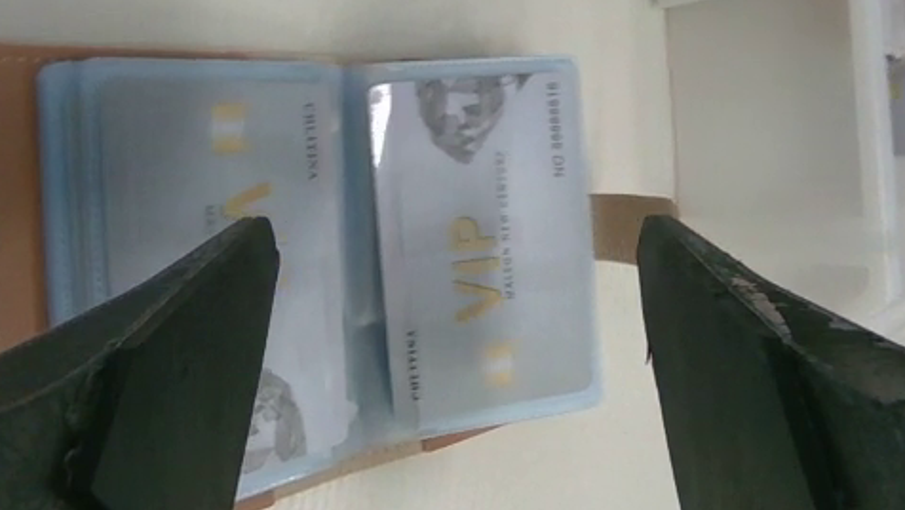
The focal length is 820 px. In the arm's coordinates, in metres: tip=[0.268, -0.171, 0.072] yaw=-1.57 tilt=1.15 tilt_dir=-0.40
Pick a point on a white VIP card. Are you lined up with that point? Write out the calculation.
White VIP card: pixel (485, 238)
Going straight down, the gripper lands at: (304, 235)
Offset right in the image ≈ 0.046 m
Offset up in the image ≈ -0.001 m
Image right, in the arm's axes = (cos(yaw), sin(yaw)) = (cos(-1.57), sin(-1.57)) = (0.001, -1.000)
Image up, in the arm's axes = (-sin(yaw), cos(yaw)) = (1.000, 0.001)
Move = offset right × image right + offset up × image up = 0.046 × (0.001, -1.000) + (-0.001) × (1.000, 0.001) = (-0.001, -0.046) m
Goal = tip + move = (0.268, -0.171) + (-0.001, -0.046) = (0.267, -0.217) m
Length of the move = √((-0.001)² + (-0.046)²) = 0.046 m
Lined up (within 0.02 m)? 0.046 ≥ 0.02, so no
